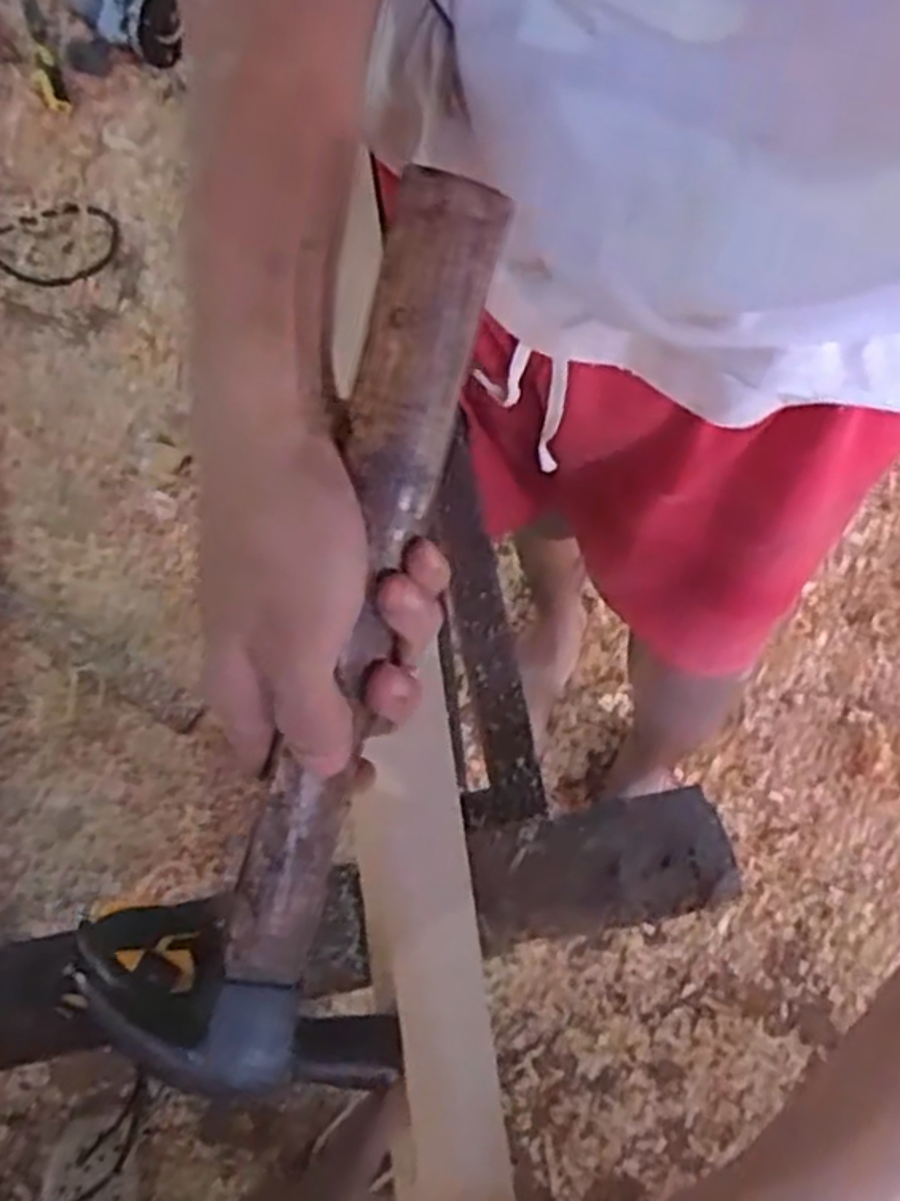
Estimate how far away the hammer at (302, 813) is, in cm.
34.6
